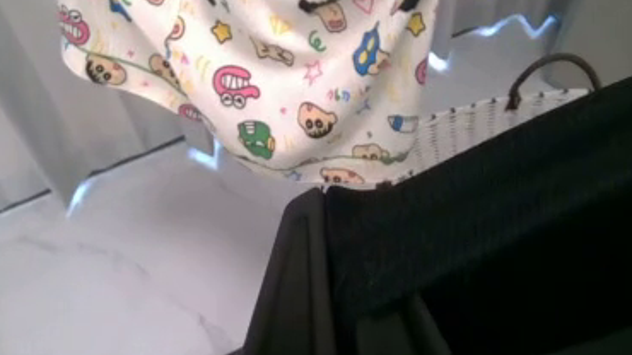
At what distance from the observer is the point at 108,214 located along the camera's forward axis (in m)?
1.39

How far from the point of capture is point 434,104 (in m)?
1.62

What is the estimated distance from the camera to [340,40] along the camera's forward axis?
57.0cm

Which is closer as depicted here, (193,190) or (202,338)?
(202,338)

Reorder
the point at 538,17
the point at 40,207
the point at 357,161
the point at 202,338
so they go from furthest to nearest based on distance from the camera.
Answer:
the point at 538,17 → the point at 40,207 → the point at 202,338 → the point at 357,161

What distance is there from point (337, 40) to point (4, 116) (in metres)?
1.02

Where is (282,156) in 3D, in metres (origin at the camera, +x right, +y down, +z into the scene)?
(-0.039, -0.023, 0.636)

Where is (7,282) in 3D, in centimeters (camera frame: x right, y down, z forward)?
(-73.6, 25.0, 125.2)

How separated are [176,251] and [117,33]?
0.75 m

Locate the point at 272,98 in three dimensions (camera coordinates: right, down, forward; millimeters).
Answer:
(-49, -86, 622)

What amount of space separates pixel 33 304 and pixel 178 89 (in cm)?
82.2

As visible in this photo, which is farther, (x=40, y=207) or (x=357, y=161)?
(x=40, y=207)

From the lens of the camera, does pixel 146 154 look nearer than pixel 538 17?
Yes

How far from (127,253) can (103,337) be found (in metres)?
0.22

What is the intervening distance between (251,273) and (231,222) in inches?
6.63

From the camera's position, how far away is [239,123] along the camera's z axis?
2.088 feet

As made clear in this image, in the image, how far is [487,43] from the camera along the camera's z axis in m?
1.82

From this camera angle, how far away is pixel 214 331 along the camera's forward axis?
3.775ft

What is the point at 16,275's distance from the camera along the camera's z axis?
1266mm

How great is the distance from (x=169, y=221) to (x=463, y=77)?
3.156 feet

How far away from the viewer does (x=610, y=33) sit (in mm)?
1492

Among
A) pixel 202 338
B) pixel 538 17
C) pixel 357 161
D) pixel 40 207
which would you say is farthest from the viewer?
pixel 538 17

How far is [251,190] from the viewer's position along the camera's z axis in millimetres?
1427
